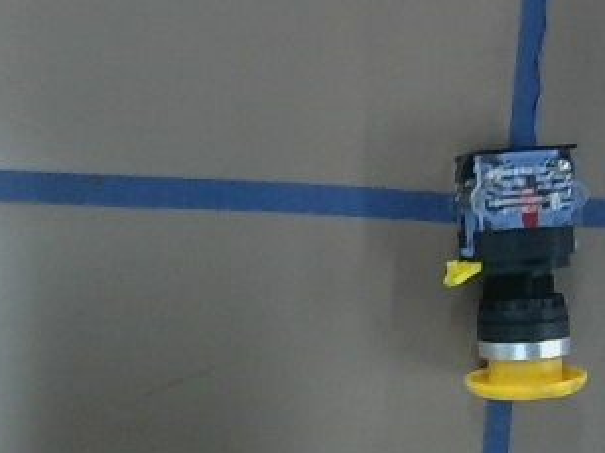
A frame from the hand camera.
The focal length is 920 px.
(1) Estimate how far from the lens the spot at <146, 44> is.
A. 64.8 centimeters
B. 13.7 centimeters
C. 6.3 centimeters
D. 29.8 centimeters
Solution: D
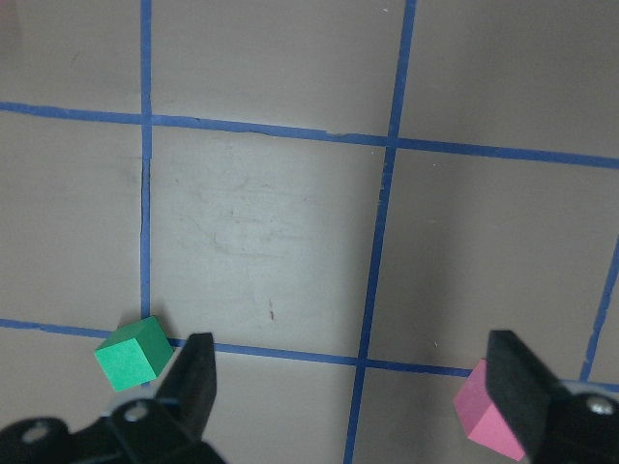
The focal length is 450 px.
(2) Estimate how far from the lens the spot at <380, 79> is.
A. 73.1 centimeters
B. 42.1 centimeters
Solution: B
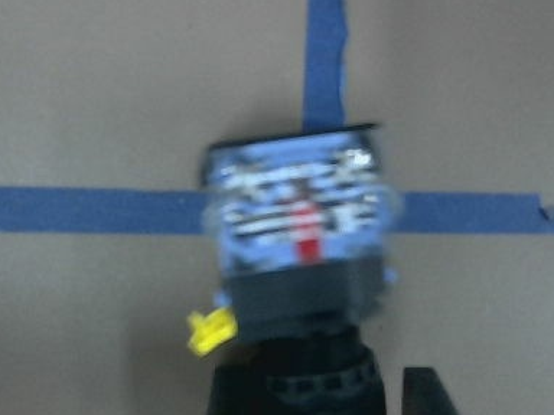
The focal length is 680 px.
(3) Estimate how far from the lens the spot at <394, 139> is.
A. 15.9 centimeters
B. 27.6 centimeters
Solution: A
